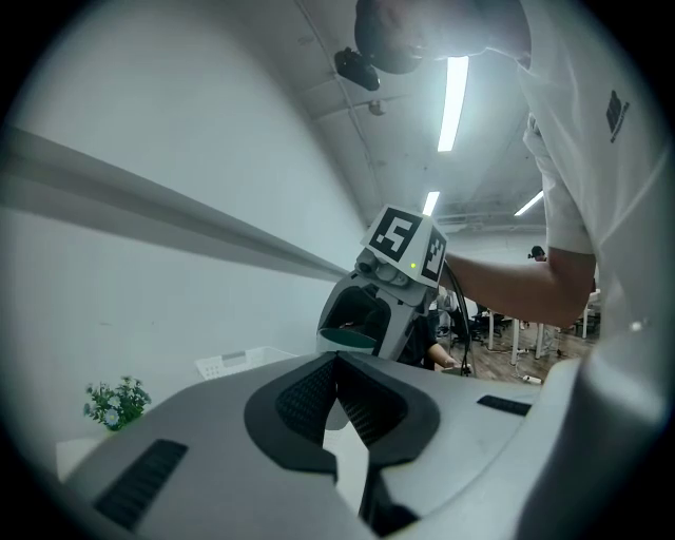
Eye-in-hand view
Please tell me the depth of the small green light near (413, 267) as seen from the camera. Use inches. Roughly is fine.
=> 6 inches
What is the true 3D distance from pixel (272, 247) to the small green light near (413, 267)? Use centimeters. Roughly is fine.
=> 112 centimeters
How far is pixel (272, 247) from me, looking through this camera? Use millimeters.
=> 1115 millimeters
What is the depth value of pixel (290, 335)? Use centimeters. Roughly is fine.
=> 117 centimeters
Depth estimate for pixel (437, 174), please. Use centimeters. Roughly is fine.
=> 289 centimeters
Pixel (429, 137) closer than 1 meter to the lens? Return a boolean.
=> false
